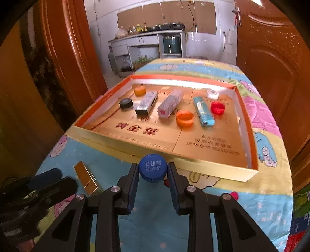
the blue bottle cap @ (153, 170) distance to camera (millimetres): 114
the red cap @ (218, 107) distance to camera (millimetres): 210
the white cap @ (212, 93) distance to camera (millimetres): 235
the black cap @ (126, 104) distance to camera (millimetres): 249
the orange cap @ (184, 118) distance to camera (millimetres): 199
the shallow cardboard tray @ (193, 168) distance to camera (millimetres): 135
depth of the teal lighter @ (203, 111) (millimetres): 197
